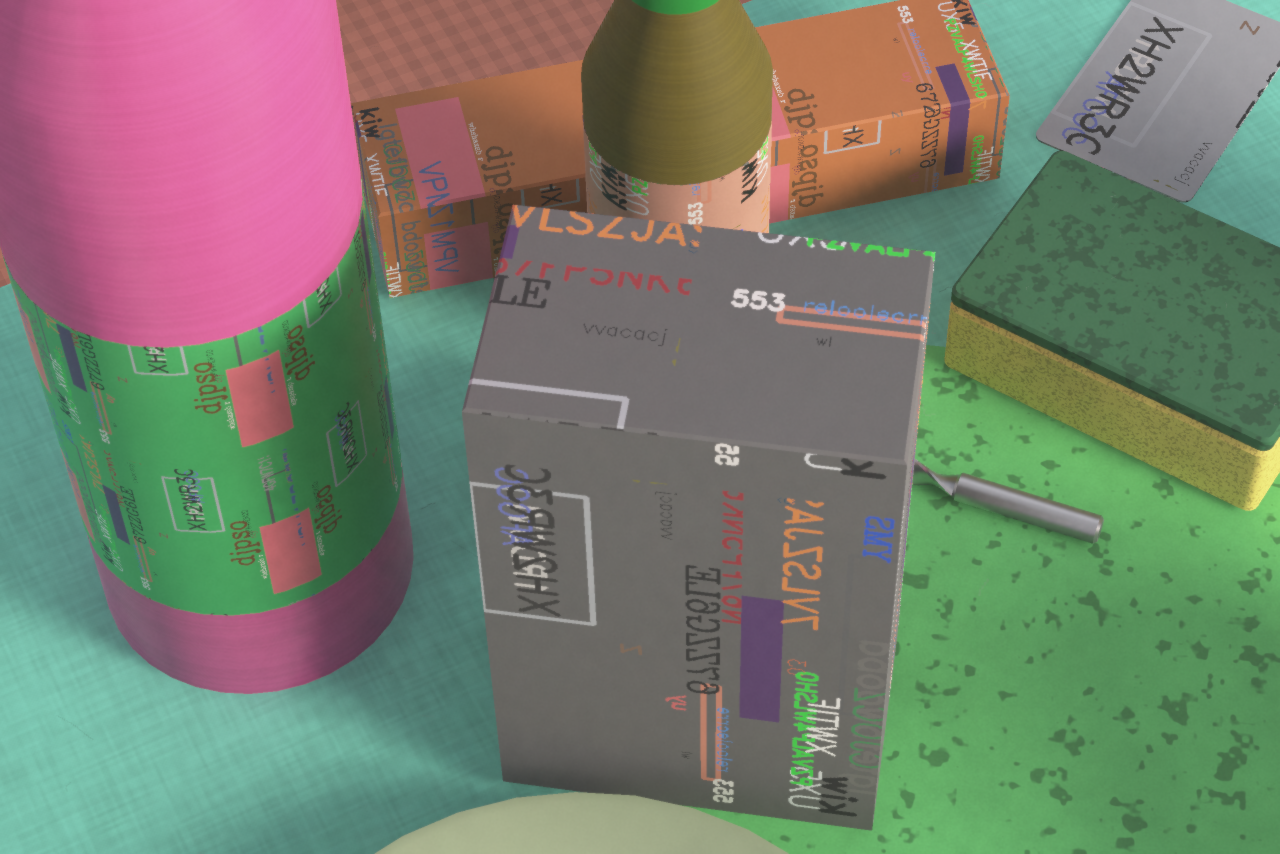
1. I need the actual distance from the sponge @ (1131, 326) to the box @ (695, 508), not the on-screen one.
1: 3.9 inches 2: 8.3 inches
2
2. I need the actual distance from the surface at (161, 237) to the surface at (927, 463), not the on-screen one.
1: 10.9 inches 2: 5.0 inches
1
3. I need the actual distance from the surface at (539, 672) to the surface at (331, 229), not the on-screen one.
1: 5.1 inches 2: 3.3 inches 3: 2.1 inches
1
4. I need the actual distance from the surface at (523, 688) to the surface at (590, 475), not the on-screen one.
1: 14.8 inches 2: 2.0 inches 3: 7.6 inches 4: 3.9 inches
4
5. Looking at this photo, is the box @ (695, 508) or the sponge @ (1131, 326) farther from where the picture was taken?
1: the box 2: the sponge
2
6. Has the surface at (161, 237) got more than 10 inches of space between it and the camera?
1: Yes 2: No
1
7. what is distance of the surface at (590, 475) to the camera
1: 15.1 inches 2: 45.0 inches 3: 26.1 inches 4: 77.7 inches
3
